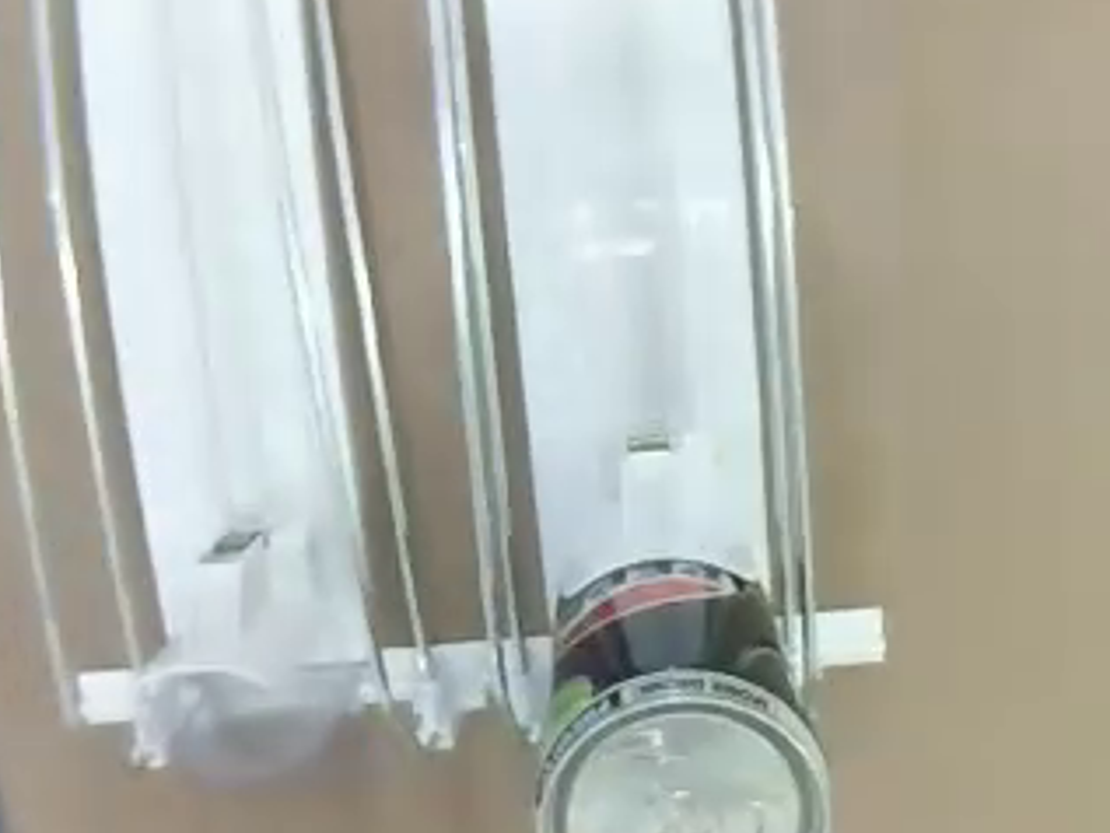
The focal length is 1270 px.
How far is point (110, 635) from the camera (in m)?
0.383
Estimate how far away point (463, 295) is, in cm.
34.4
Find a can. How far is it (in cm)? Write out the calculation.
Location: (684, 771)
Edge pixels: (540, 756), (821, 756)
Size in the image = 821 - 540 = 281 px
Actual size ≈ 5.1 cm
Depth = focal length * actual size / size in the image = 1270 * 5.1 / 281 = 23.0 cm
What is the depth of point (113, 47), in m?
0.325
